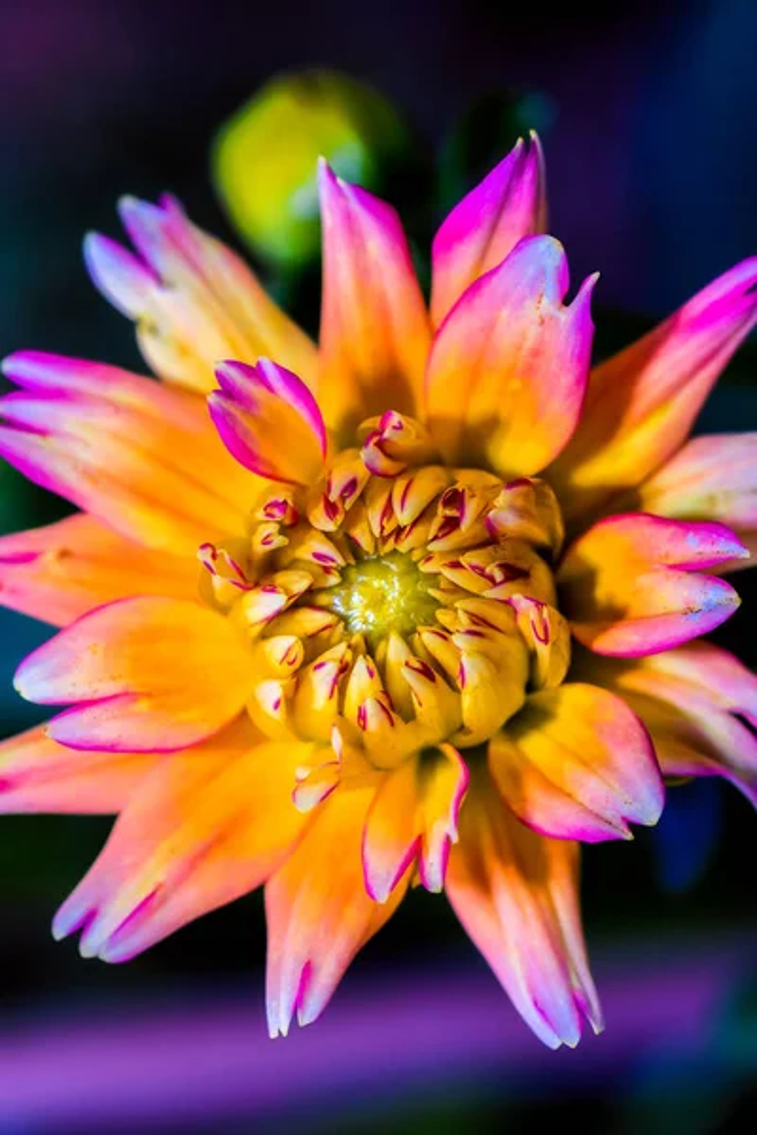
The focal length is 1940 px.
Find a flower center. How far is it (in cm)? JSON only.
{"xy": [394, 600], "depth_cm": 23.3}
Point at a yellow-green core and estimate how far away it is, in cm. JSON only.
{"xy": [385, 596], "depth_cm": 23.3}
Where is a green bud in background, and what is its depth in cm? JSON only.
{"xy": [294, 152], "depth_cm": 28.7}
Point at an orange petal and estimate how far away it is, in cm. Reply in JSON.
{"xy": [523, 914], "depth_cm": 22.1}
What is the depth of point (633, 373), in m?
0.23
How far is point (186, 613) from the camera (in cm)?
23.3
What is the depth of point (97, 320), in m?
0.38
